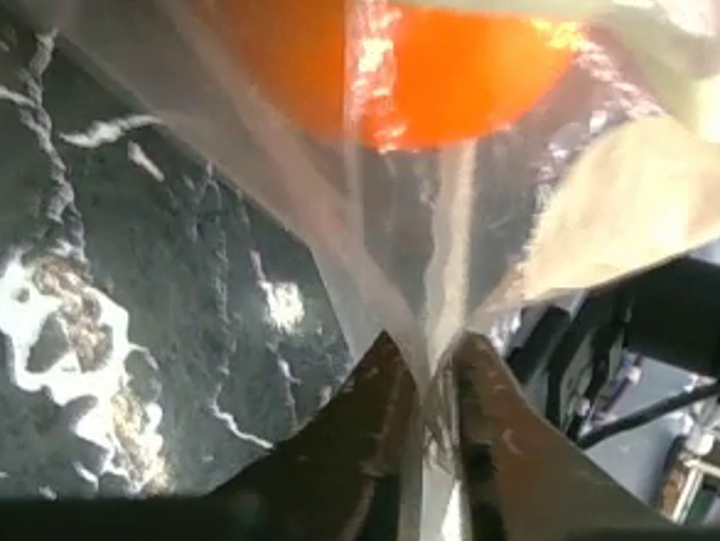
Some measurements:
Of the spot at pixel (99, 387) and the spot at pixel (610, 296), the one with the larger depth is the spot at pixel (610, 296).
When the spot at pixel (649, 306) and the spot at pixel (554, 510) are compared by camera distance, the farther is the spot at pixel (649, 306).
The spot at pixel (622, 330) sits 526 mm from the camera.
